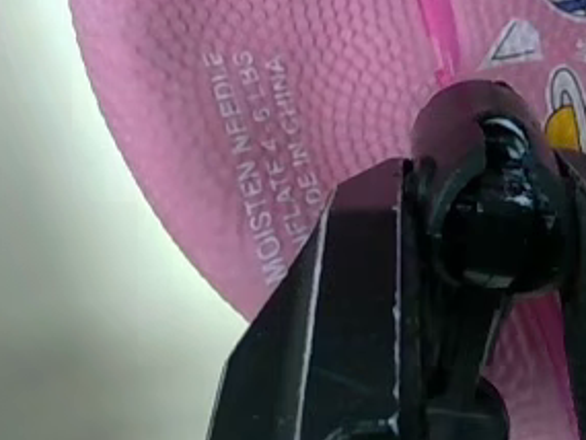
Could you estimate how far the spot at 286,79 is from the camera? 106 millimeters
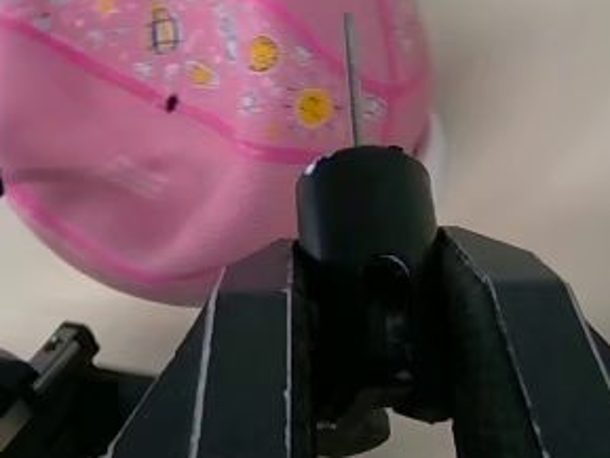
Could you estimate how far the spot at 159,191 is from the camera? 268 millimeters
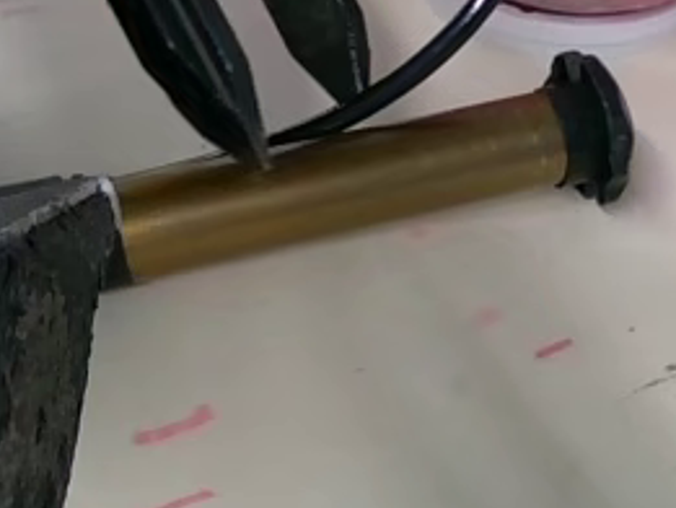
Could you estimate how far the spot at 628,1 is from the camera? 323 millimeters
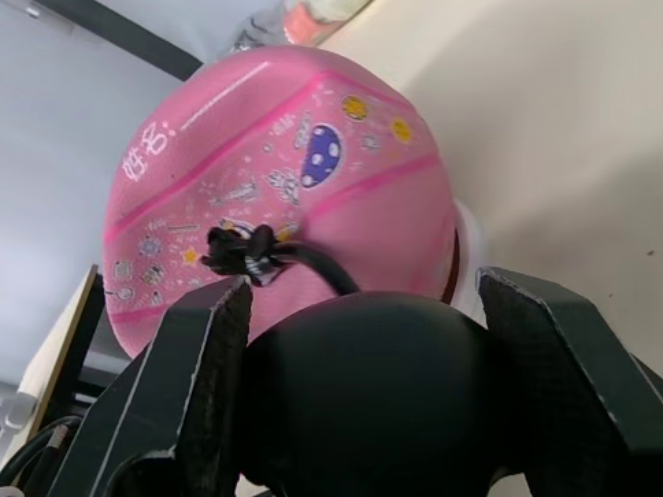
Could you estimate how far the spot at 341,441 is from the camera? 69 millimeters
